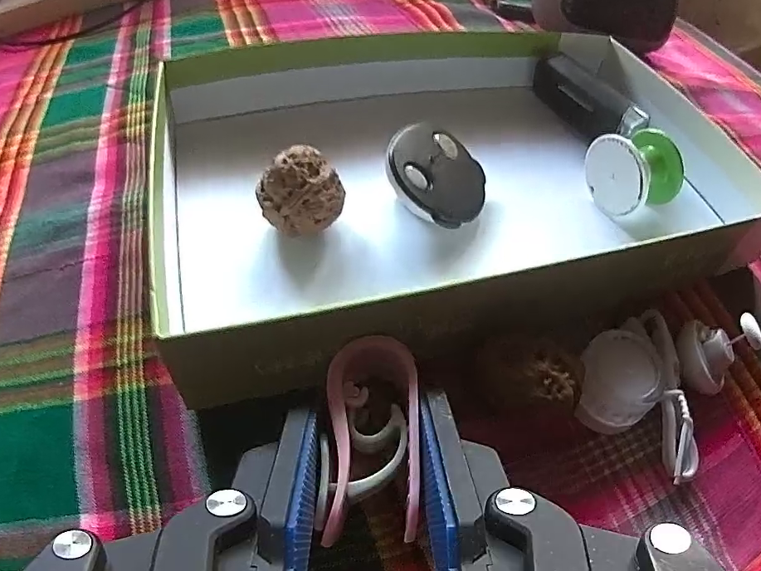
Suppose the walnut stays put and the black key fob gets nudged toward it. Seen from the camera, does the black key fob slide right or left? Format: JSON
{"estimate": "left"}
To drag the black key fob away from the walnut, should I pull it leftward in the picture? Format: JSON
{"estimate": "no"}
